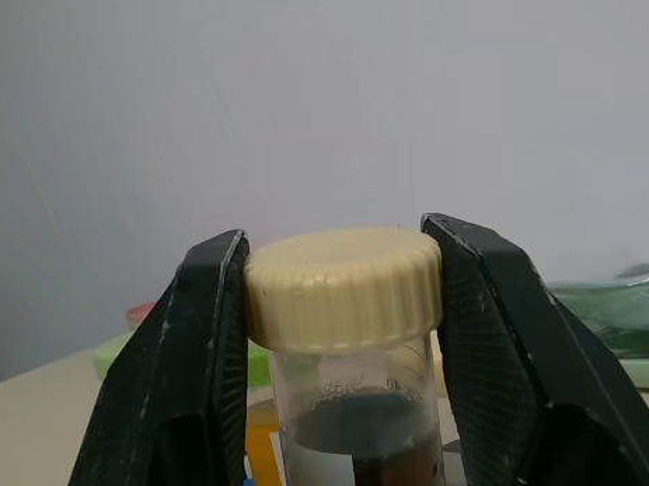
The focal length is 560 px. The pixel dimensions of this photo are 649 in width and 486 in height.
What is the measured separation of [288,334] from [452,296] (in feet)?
0.08

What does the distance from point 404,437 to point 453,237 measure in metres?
0.03

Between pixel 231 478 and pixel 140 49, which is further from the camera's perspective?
pixel 140 49

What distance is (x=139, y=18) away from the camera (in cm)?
81.6

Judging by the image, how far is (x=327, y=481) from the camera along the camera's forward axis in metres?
0.09

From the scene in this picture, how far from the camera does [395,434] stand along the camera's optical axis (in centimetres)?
8.2

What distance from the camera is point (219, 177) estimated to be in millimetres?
807

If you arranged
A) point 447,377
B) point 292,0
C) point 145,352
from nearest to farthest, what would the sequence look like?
point 145,352
point 447,377
point 292,0

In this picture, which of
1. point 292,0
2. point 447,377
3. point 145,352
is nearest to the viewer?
point 145,352

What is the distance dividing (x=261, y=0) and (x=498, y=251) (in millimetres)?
737

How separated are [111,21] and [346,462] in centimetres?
92.2

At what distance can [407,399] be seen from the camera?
0.272ft

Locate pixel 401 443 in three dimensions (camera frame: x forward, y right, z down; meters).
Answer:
(0.083, 0.011, 0.029)

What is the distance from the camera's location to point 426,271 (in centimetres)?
8.1

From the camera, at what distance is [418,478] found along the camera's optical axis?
0.09m

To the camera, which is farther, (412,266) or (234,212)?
(234,212)

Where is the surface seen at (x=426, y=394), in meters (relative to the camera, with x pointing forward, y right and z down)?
(0.086, 0.015, 0.022)

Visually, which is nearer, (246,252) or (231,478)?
(231,478)

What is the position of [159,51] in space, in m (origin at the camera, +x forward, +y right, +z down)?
(0.810, -0.250, -0.292)

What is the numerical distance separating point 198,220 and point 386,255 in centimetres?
79.3

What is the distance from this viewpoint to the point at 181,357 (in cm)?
6.3

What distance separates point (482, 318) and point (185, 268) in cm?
4.1

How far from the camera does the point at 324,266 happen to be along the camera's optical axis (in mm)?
77
